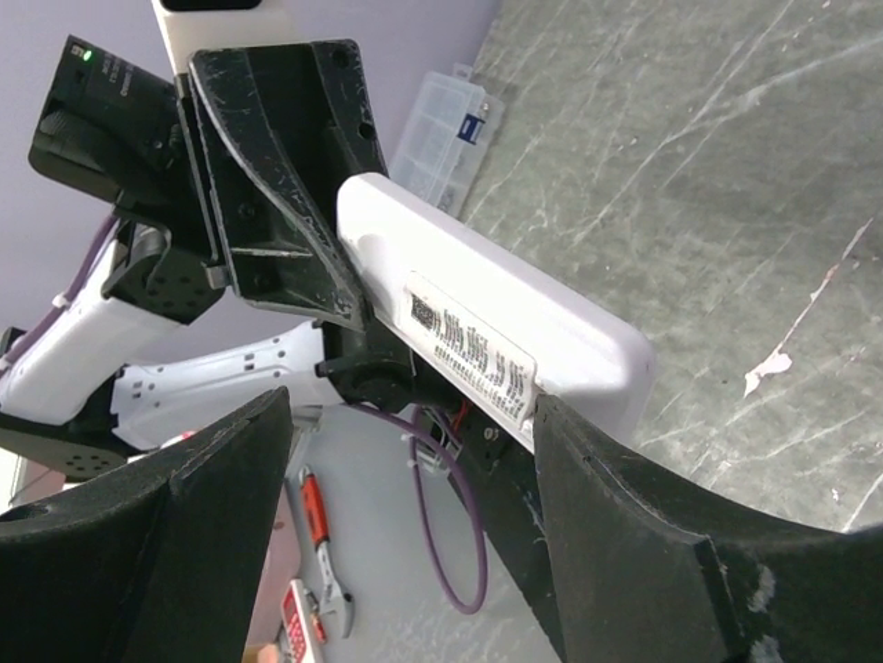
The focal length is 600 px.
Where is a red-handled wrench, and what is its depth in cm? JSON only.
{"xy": [327, 554], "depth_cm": 74.7}
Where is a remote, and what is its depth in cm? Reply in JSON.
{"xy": [501, 325], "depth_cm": 16.0}
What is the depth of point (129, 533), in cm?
7.0
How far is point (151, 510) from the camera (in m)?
0.08
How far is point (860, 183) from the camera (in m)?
0.32
